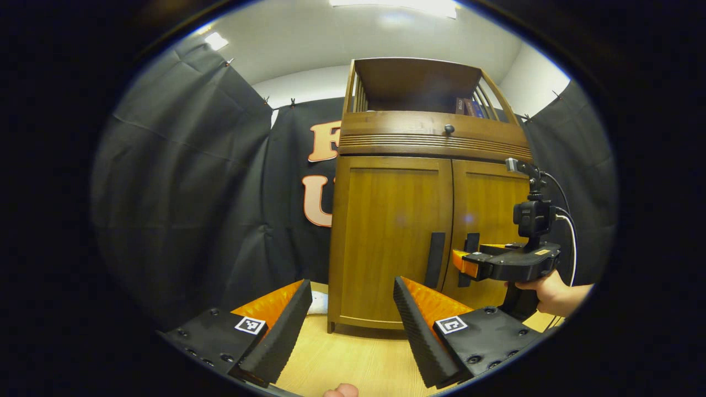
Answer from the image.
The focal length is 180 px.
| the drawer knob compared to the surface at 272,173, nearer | the drawer knob |
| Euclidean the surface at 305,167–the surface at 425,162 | 79.1 centimeters |
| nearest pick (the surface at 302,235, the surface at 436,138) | the surface at 436,138 |
